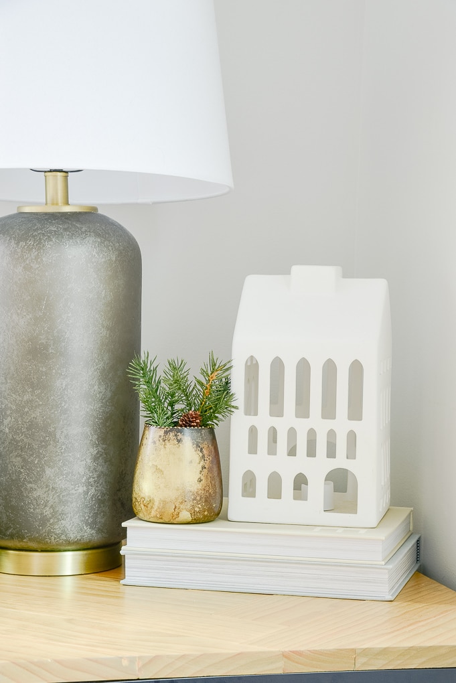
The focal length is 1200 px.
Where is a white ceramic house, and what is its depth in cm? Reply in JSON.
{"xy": [312, 399], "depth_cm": 117.5}
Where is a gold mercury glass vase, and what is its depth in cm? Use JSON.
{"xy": [177, 475], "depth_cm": 114.3}
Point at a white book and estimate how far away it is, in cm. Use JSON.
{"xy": [270, 572], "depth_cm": 113.4}
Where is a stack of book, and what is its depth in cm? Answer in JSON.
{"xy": [274, 556], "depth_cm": 112.9}
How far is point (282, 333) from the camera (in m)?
1.173
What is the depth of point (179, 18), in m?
1.154
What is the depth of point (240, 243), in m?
1.468
